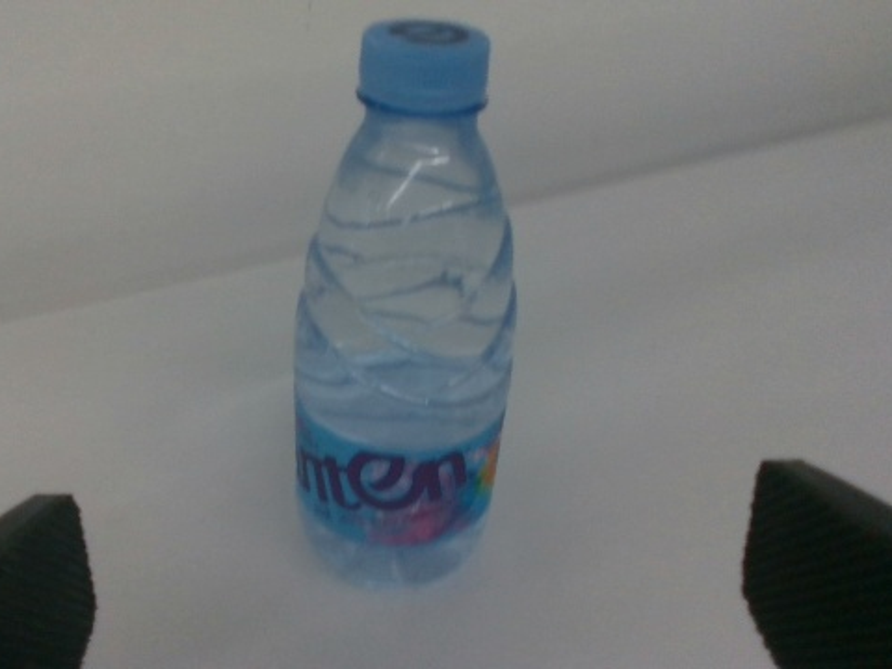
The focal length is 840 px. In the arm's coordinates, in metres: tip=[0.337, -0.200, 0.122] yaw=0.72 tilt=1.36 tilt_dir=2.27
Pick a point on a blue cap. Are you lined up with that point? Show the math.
Blue cap: at (424, 54)
Going straight down, the gripper lands: below the picture
Error right in the picture: about 0.005 m
Error up in the picture: about 0.114 m
Picture right, in the arm's axes = (cos(yaw), sin(yaw)) = (cos(0.72), sin(0.72)) = (0.752, 0.659)
Picture up, in the arm's axes = (-sin(yaw), cos(yaw)) = (-0.659, 0.752)
Move = error right * picture right + error up * picture up = 0.005 * (0.752, 0.659) + 0.114 * (-0.659, 0.752) = (-0.071, 0.089) m
Goal = tip + move = (0.337, -0.200) + (-0.071, 0.089) = (0.266, -0.111) m
Length of the move = sqrt((-0.071)^2 + 0.089^2) = 0.114 m
Lined up (within 0.02 m)? 0.114 >= 0.02, so no
